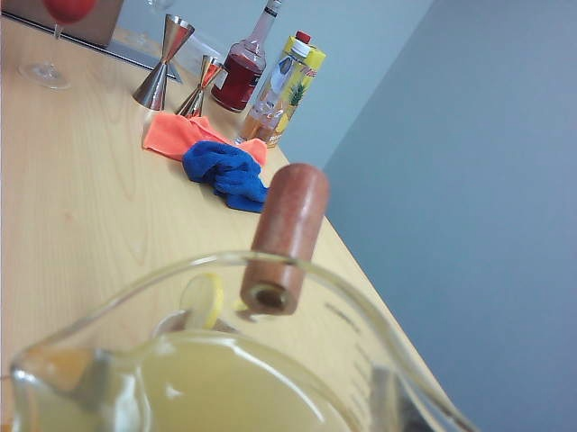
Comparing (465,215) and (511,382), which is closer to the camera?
(511,382)

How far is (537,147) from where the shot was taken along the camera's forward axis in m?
1.59

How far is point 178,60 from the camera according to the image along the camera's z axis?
108.6cm

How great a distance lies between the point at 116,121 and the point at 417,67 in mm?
1839

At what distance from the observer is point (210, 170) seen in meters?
0.65

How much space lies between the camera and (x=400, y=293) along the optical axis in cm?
201.3

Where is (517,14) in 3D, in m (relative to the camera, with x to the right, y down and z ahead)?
(0.951, -0.853, 1.750)

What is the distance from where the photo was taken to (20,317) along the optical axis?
1.108ft

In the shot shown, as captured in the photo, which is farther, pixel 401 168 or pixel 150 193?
pixel 401 168

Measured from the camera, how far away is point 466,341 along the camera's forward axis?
1.71 m

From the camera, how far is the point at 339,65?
7.115ft

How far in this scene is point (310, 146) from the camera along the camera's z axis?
2.47 metres

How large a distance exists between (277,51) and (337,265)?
159.6 centimetres

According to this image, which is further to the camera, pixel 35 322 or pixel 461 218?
pixel 461 218

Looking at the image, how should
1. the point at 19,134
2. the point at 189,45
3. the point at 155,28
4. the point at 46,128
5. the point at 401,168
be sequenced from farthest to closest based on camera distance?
the point at 401,168 > the point at 155,28 > the point at 189,45 > the point at 46,128 > the point at 19,134

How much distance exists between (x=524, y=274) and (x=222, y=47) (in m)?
1.34

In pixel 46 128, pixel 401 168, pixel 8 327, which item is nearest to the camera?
pixel 8 327

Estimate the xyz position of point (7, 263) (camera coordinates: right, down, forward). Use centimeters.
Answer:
(-25.8, 4.4, 37.1)

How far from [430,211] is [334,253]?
1355 mm

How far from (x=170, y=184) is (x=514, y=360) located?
4.898 feet

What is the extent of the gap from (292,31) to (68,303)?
186.6cm

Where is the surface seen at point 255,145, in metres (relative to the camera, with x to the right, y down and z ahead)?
(-0.073, -0.133, 0.785)

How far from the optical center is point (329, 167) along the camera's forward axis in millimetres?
2585
